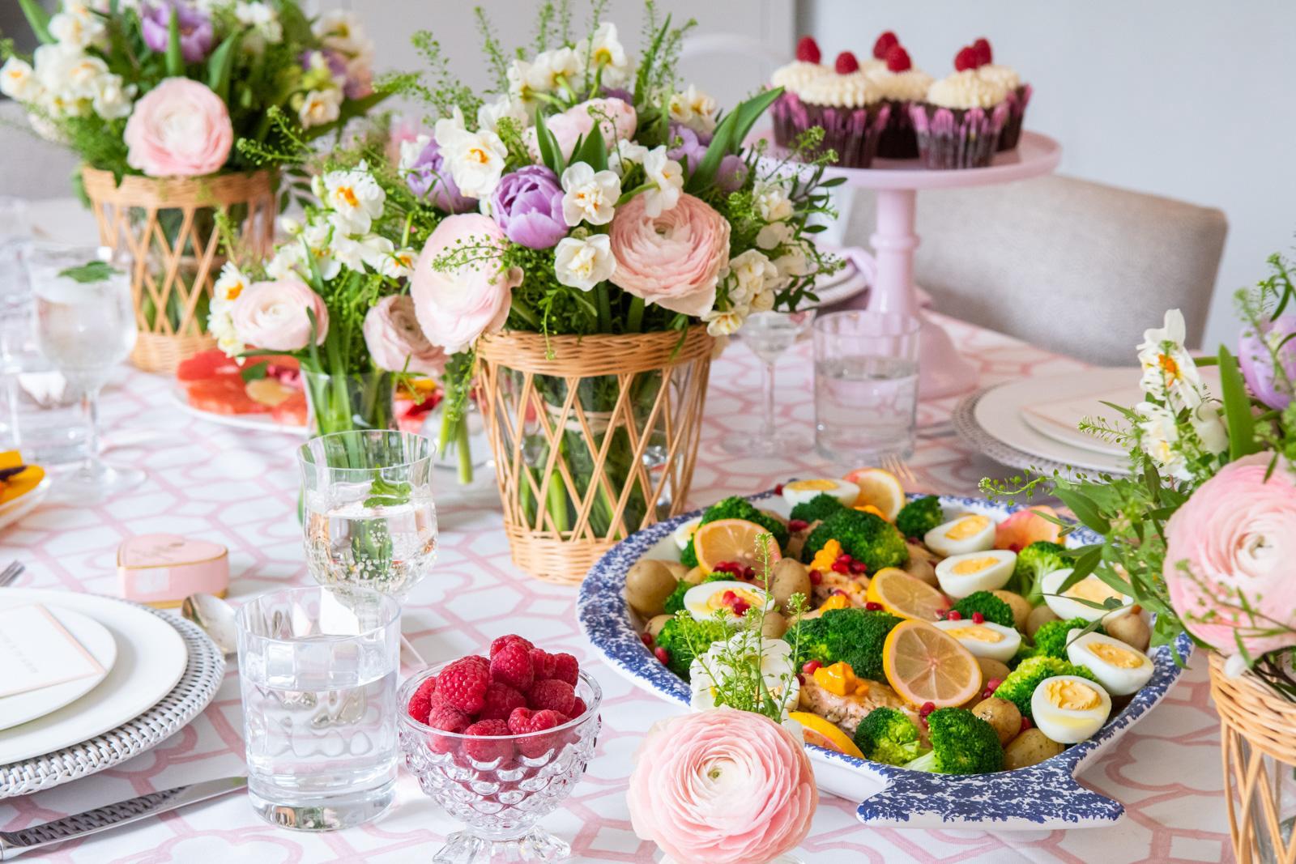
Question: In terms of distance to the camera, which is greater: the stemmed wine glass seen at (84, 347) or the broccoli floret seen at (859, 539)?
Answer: The stemmed wine glass sits farther back.

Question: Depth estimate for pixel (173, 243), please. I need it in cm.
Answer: 148.1 cm.

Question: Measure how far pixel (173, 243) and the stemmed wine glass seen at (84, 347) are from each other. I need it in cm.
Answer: Just about 23.1 cm.

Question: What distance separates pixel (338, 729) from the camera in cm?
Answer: Roughly 93.0 cm.

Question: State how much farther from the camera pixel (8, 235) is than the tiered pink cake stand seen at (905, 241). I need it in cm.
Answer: Roughly 27.8 cm.

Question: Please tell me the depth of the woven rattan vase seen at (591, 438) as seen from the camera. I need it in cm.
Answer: Approximately 113.0 cm.

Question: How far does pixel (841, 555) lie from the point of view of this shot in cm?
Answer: Its depth is about 107.4 cm.

